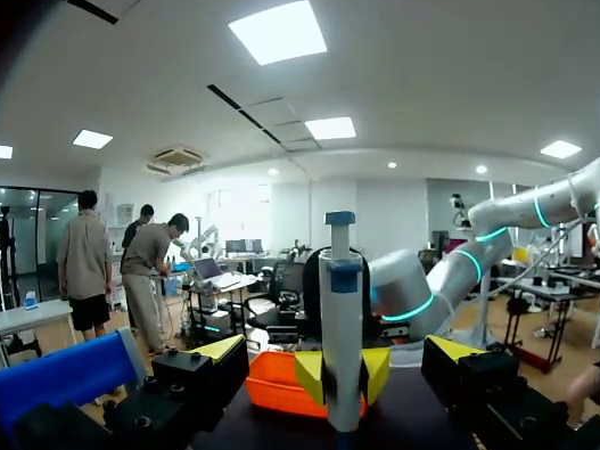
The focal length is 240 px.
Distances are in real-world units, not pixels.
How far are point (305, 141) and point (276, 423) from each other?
11.987 feet

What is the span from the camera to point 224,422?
1.228ft

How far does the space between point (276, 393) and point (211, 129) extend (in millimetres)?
3238

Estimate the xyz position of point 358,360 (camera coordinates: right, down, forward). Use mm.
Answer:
(31, 76, 118)

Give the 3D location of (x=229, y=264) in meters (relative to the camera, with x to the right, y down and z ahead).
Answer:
(-1.659, 0.893, 5.427)

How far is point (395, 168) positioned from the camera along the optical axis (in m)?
4.353

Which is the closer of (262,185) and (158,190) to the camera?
(158,190)

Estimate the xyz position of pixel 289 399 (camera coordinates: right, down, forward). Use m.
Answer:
(-0.034, 0.364, 0.415)

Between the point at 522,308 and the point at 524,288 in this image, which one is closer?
the point at 524,288

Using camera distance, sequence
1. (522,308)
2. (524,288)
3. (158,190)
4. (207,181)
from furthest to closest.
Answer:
(207,181)
(158,190)
(522,308)
(524,288)

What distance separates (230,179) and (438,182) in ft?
15.354

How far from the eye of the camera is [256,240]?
5.638 m

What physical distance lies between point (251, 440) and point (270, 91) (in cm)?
261.6

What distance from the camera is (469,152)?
3133 millimetres

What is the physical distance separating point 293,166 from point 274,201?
1253 millimetres

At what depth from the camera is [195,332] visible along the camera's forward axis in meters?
2.158

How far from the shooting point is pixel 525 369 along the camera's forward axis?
3.590ft

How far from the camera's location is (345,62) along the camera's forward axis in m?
1.732

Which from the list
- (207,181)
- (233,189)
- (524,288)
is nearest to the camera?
(524,288)

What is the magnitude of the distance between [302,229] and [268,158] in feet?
6.215

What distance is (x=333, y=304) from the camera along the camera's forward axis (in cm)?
11.9

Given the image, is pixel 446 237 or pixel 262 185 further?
pixel 262 185

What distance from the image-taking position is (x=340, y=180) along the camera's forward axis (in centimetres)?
529.0
